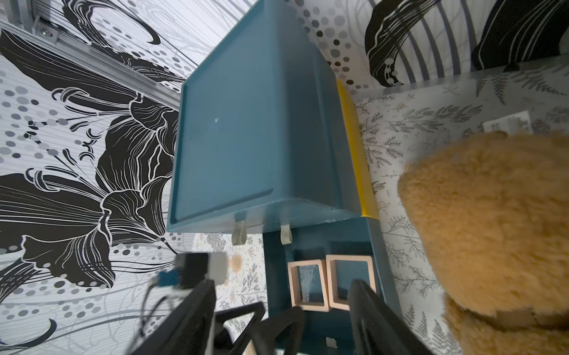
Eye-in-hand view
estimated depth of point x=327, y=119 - 22.1 cm
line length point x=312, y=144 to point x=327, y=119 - 6.3 cm
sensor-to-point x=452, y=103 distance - 27.0 cm
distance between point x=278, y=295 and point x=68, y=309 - 53.2 cm
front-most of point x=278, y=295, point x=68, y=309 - Point x=278, y=295
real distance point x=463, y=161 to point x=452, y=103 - 18.0 cm
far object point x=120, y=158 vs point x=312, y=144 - Point x=120, y=158
